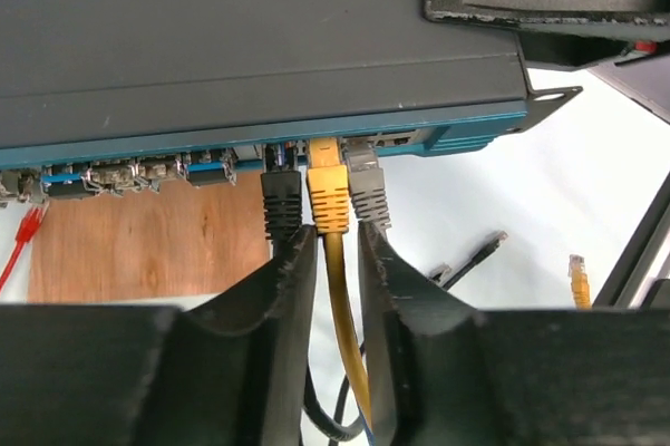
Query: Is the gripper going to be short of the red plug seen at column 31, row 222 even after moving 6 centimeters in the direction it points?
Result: Yes
